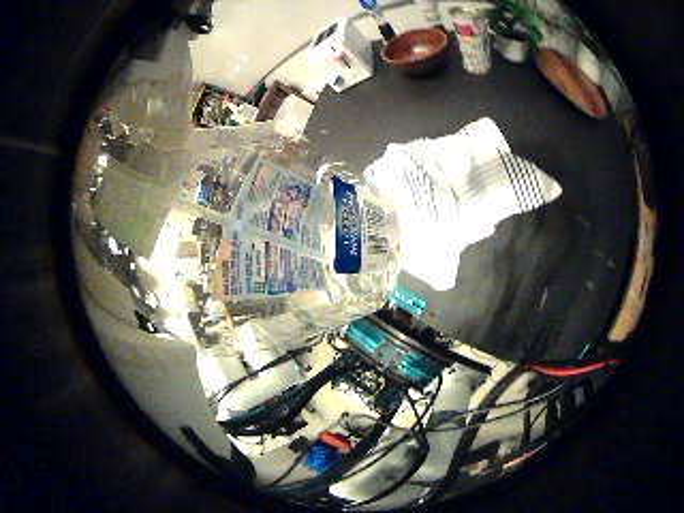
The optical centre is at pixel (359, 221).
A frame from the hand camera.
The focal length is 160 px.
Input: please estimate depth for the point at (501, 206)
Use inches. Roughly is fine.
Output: 9
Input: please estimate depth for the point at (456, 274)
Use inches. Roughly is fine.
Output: 11
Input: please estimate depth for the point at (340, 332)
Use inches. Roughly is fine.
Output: 18
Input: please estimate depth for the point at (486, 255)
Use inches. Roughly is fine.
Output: 10
